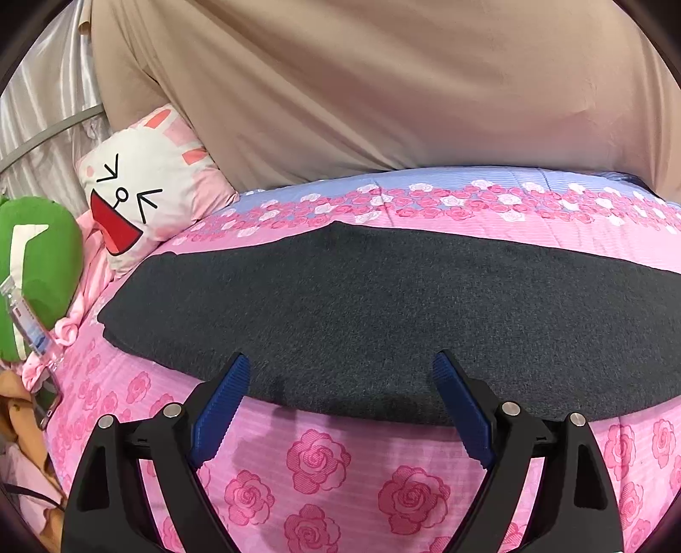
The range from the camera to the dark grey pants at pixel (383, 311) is 19.4 cm.
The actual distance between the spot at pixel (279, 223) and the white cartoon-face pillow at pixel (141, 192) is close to 34.4 cm.
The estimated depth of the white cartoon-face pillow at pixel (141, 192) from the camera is 41.0 cm.
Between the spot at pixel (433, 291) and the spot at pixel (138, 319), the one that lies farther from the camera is the spot at pixel (138, 319).
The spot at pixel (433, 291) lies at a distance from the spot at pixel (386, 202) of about 19.9 cm.
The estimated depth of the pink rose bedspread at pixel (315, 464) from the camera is 12.1 cm.
